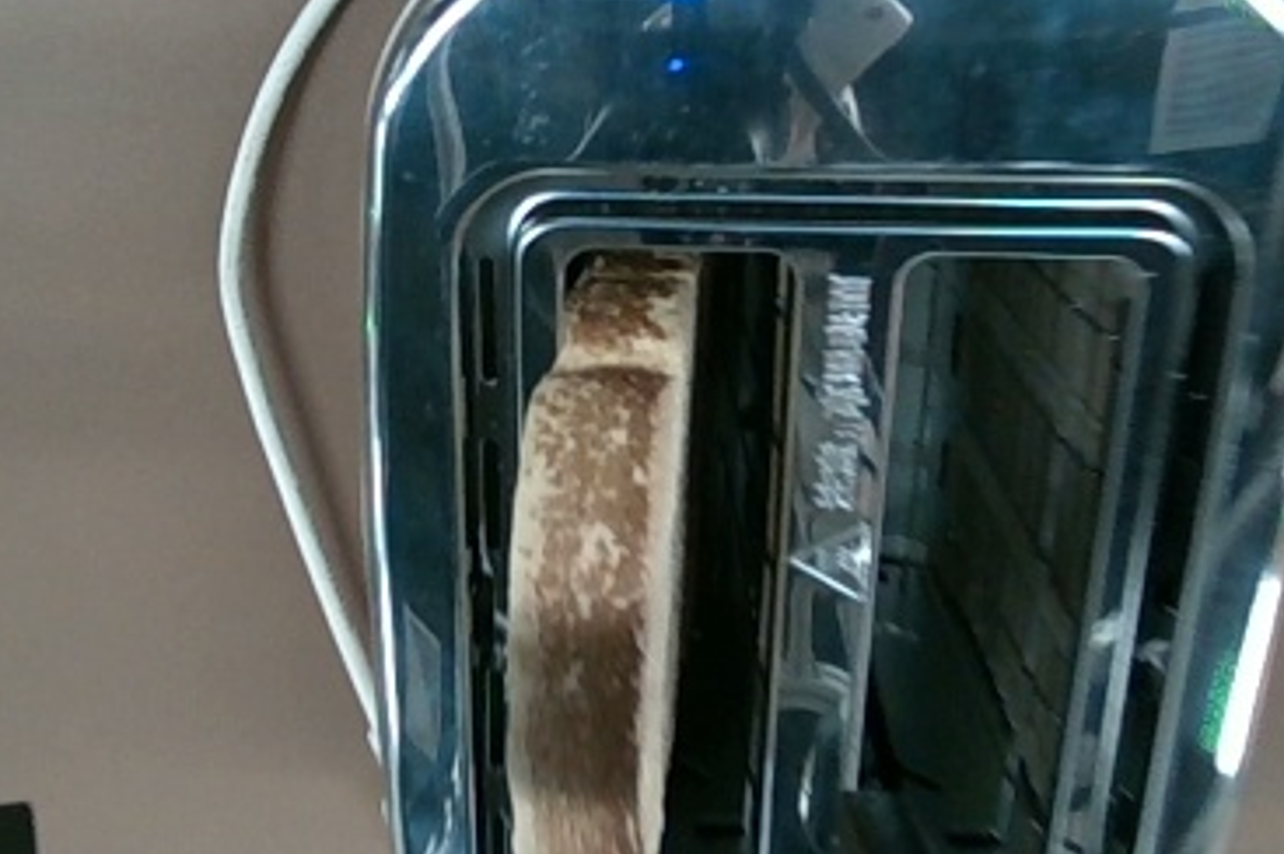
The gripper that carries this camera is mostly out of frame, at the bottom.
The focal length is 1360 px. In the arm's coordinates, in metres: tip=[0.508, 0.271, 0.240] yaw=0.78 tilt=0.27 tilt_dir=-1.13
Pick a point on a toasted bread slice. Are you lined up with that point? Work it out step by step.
Toasted bread slice: at (600, 579)
Spot straight below the gripper: (506, 550)
Gap right in the image ≈ 0.018 m
Gap up in the image ≈ 0.019 m (measured parallel to the ground, though from here the point appears below the landing spot)
Image right, in the arm's axes = (cos(yaw), sin(yaw)) = (cos(0.78), sin(0.78)) = (0.711, 0.703)
Image up, in the arm's axes = (-sin(yaw), cos(yaw)) = (-0.703, 0.711)
Move = gap right * image right + gap up * image up = 0.018 * (0.711, 0.703) + 0.019 * (-0.703, 0.711) = (-0.001, 0.026) m
Target = tip + move = (0.508, 0.271) + (-0.001, 0.026) = (0.507, 0.297) m
Length of the move = sqrt((-0.001)^2 + 0.026^2) = 0.026 m
Lined up (within 0.02 m)? 0.026 >= 0.02, so no
